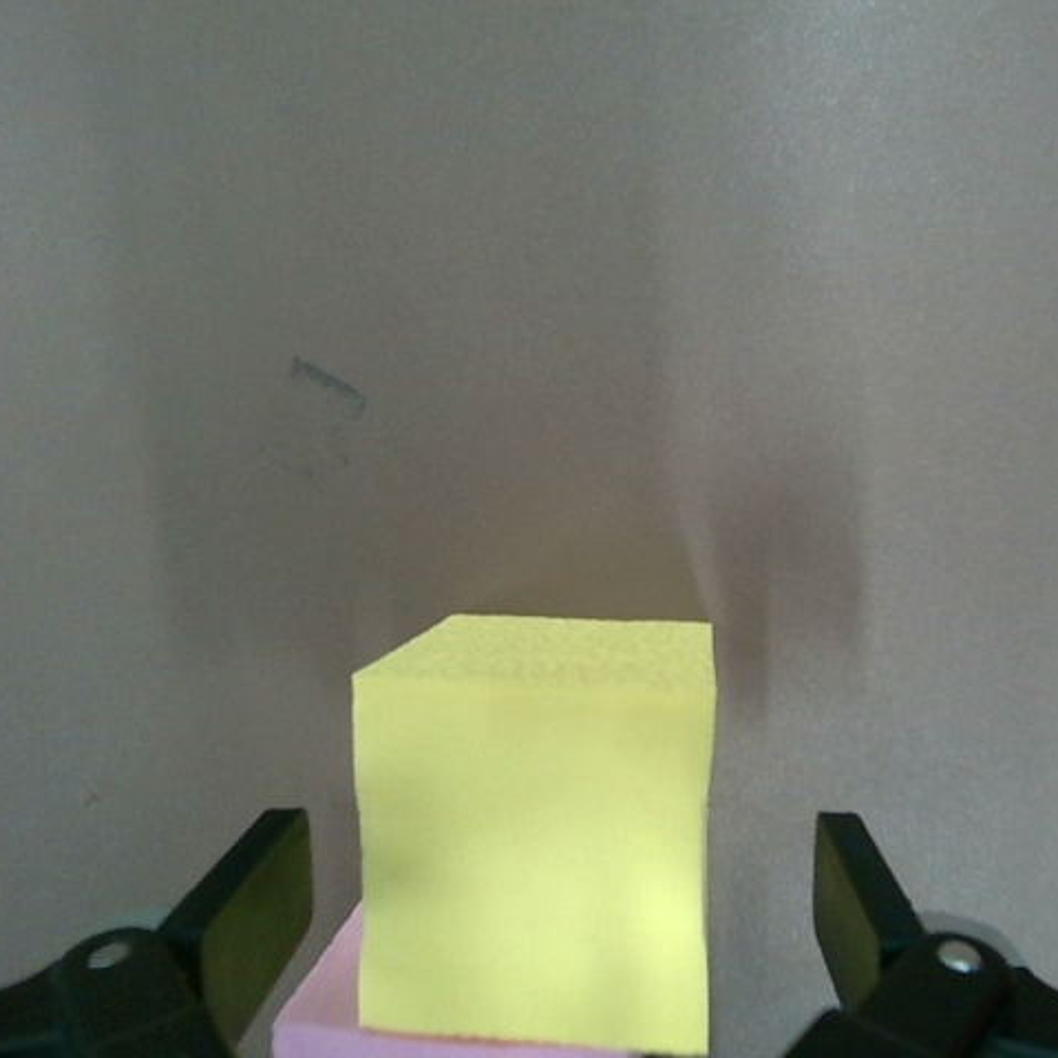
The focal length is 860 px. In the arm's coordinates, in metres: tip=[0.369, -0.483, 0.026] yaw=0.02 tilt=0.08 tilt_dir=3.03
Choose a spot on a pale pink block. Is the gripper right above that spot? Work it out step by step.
Pale pink block: at (316, 1025)
Where the gripper would land: (562, 861)
Error right in the picture ≈ -0.036 m
Error up in the picture ≈ -0.015 m
Picture right, in the arm's axes = (cos(yaw), sin(yaw)) = (cos(0.02), sin(0.02)) = (1.000, 0.020)
Picture up, in the arm's axes = (-sin(yaw), cos(yaw)) = (-0.020, 1.000)
Move = error right × picture right + error up × picture up = -0.036 × (1.000, 0.020) + (-0.015) × (-0.020, 1.000) = (-0.036, -0.016) m
Goal = tip + move = (0.369, -0.483) + (-0.036, -0.016) = (0.333, -0.499) m
Length of the move = √((-0.036)² + (-0.016)²) = 0.039 m
Lined up (within 0.02 m)? 0.039 ≥ 0.02, so no
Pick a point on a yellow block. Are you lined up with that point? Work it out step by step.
Yellow block: at (533, 754)
Where the gripper would land: (562, 861)
Error right in the picture ≈ 0.002 m
Error up in the picture ≈ 0.032 m
Picture right, in the arm's axes = (cos(yaw), sin(yaw)) = (cos(0.02), sin(0.02)) = (1.000, 0.020)
Picture up, in the arm's axes = (-sin(yaw), cos(yaw)) = (-0.020, 1.000)
Move = error right × picture right + error up × picture up = 0.002 × (1.000, 0.020) + 0.032 × (-0.020, 1.000) = (0.001, 0.032) m
Goal = tip + move = (0.369, -0.483) + (0.001, 0.032) = (0.370, -0.451) m
Length of the move = √(0.001² + 0.032²) = 0.032 m
Lined up (within 0.02 m)? 0.032 ≥ 0.02, so no
